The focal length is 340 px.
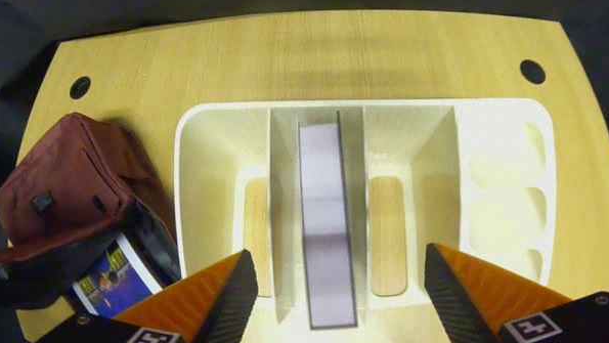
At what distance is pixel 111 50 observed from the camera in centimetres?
54.2

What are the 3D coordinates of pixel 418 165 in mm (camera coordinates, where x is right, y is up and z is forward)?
(142, 6, 397)

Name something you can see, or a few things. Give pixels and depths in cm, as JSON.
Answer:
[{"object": "pale wooden table", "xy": [324, 52], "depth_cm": 50.6}, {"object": "maroon fabric schoolbag", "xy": [63, 186], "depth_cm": 36.9}, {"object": "thin grey-edged book", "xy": [327, 226], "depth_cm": 22.1}, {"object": "cream plastic desktop bookshelf", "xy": [211, 155], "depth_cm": 35.4}]

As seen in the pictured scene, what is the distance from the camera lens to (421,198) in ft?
1.34

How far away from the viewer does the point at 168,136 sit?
48.4cm

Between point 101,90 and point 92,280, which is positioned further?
point 101,90

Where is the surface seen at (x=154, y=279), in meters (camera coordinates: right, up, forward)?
(-0.192, -0.163, 0.372)

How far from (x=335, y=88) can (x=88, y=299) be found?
0.53 m

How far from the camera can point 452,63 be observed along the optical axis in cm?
48.5

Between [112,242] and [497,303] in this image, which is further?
[112,242]

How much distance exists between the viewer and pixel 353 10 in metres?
0.52

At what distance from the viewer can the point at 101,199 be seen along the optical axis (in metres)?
0.36

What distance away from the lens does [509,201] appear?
0.878 feet

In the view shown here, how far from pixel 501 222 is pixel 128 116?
1.845ft

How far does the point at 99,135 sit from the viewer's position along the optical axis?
0.38 m

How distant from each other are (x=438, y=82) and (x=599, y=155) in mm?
358

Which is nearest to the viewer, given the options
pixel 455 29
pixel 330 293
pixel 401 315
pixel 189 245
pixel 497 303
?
pixel 497 303

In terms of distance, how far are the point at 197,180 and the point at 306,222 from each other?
155 millimetres
